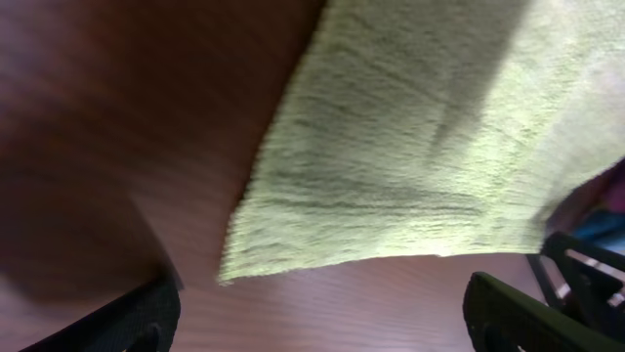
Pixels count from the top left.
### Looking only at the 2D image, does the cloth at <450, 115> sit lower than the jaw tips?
no

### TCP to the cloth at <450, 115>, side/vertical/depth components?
5.6 cm right, 3.8 cm up, 5.5 cm forward

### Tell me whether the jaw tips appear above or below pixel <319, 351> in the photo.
above

